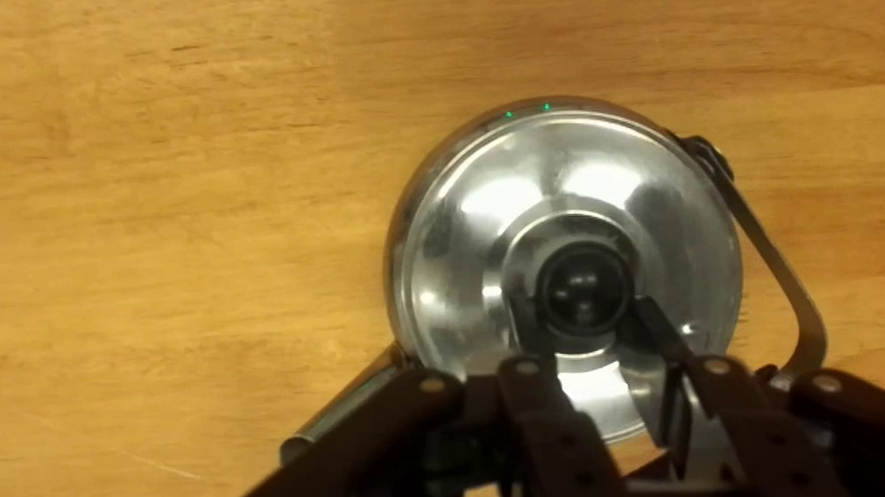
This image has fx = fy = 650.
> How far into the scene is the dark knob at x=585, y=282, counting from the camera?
roughly 166 millimetres
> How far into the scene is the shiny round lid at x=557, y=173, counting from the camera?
roughly 178 millimetres
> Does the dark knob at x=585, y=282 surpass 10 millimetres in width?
yes
